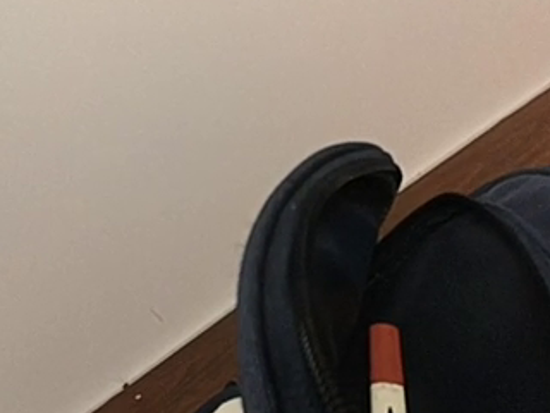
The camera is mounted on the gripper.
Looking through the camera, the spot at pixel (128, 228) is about 24.3 inches away.
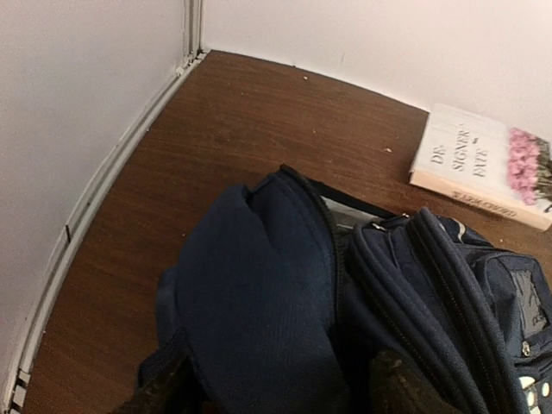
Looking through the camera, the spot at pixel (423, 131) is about 19.8 inches away.
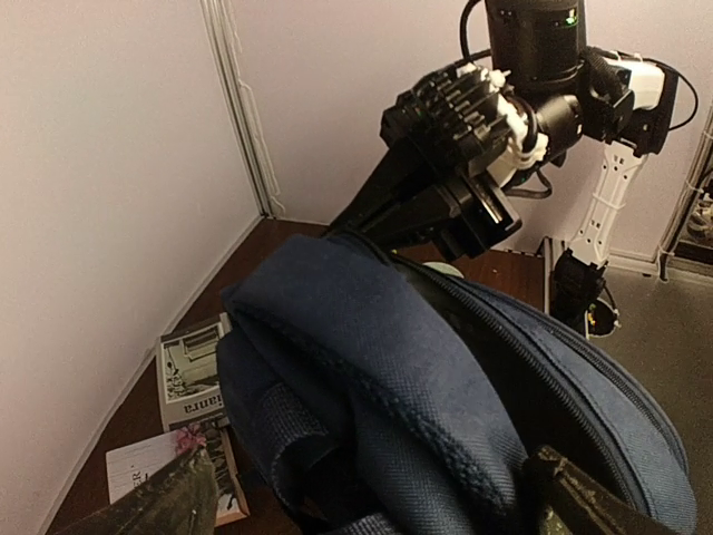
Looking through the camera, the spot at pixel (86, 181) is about 19.7 inches away.
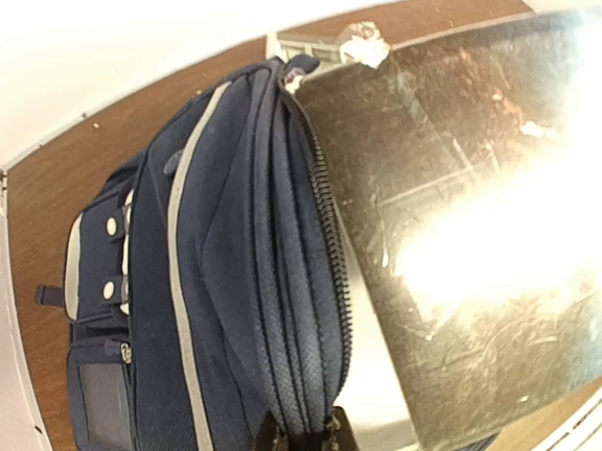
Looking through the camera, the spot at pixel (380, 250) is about 4.2 inches away.
